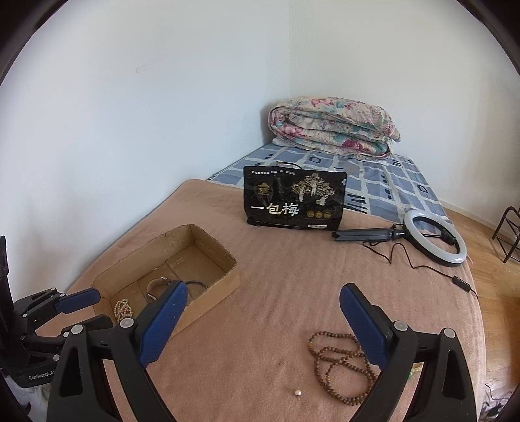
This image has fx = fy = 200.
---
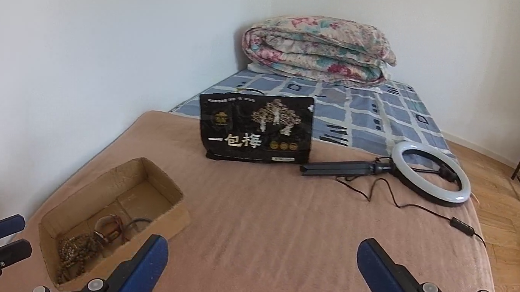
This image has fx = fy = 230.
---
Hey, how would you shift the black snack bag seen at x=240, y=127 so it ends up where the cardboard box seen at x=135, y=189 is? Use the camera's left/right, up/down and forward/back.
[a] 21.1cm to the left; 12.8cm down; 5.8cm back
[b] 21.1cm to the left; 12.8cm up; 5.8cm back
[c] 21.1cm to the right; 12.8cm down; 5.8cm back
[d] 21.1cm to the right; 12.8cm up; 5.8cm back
[a] 21.1cm to the left; 12.8cm down; 5.8cm back
